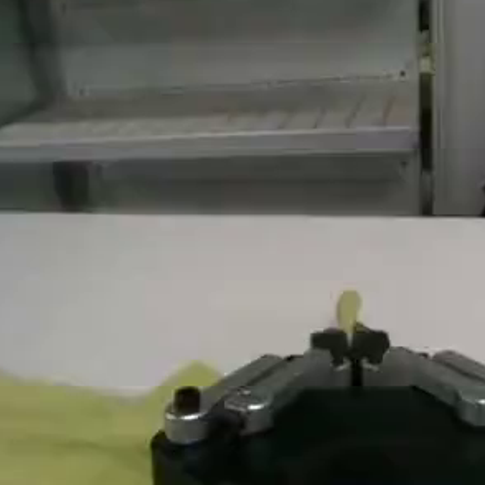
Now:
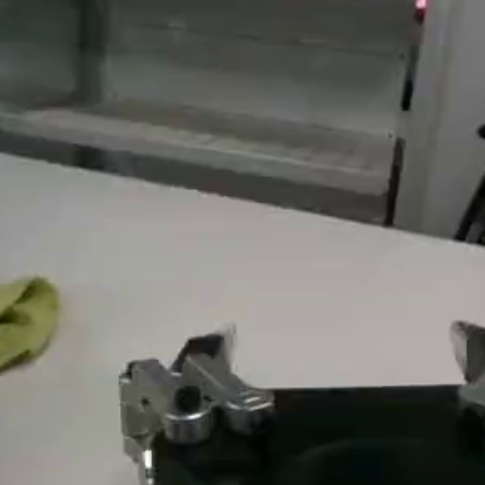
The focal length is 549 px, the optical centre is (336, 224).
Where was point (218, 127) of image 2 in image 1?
[203, 107]
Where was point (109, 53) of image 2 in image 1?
[63, 46]
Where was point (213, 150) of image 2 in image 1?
[201, 138]
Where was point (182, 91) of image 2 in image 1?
[154, 72]
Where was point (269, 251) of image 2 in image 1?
[296, 303]
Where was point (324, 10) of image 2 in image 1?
out of view
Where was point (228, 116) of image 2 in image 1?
[212, 90]
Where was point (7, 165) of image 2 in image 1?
out of view
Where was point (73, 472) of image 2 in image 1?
out of view
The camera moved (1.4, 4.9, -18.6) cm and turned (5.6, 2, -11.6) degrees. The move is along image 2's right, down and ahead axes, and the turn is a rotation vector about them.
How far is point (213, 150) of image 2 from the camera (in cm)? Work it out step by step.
In image 1: (201, 138)
Lens distortion: small
Corrected for the turn = (201, 138) rotated by (-5.6, -2, 11.6) degrees = (197, 164)
Shift in x = 197 - 213 = -16 px
Pixels from centre = 197 - 336 = -139 px
Depth = (focal length * move right - pixels from centre * move ahead) / shift = (549 * 1.4 - (-139) * (-18.6)) / (-16) = (768.6 - 2585.4) / (-16) = -1816.8 / (-16) = 113.5 cm
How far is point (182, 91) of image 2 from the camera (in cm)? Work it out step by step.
In image 1: (154, 72)
Lens distortion: small
Corrected for the turn = (154, 72) rotated by (-5.6, -2, 11.6) degrees = (166, 92)
Shift in x = 166 - 182 = -16 px
Pixels from centre = 166 - 336 = -170 px
Depth = (focal length * move right - pixels from centre * move ahead) / shift = (549 * 1.4 - (-170) * (-18.6)) / (-16) = (768.6 - 3162) / (-16) = -2393.4 / (-16) = 149.6 cm
